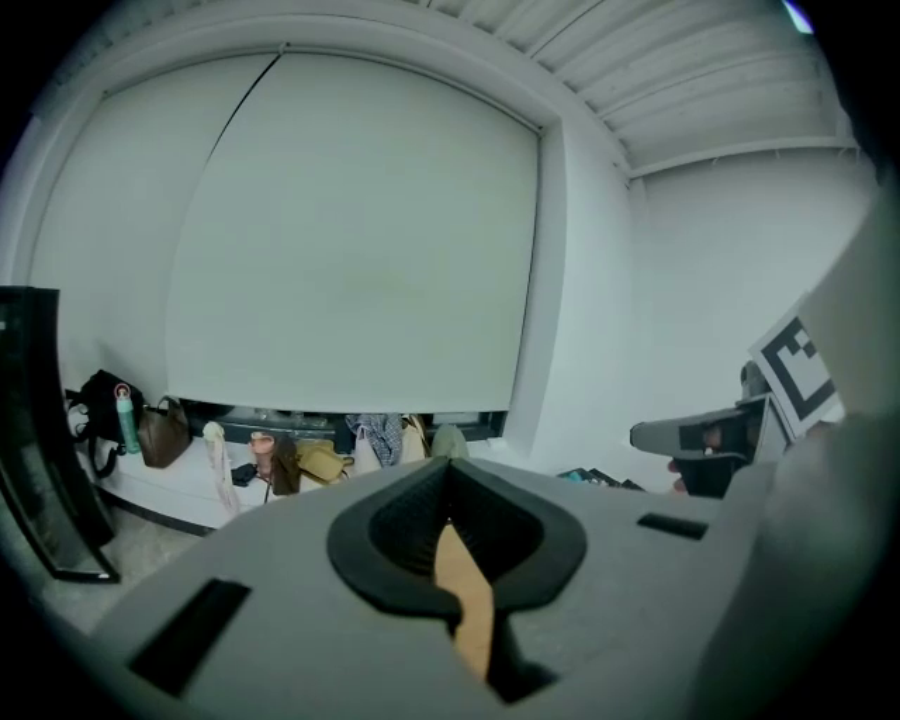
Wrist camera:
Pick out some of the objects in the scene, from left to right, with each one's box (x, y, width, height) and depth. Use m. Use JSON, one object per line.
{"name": "pink bottle", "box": [249, 432, 27, 49], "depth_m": 0.585}
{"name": "dark brown bag", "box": [271, 437, 30, 59], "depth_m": 0.565}
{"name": "yellow bag", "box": [298, 446, 55, 38], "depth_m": 0.731}
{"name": "patterned grey cloth", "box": [346, 413, 56, 54], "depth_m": 0.764}
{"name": "white cloth", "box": [352, 426, 30, 51], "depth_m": 0.692}

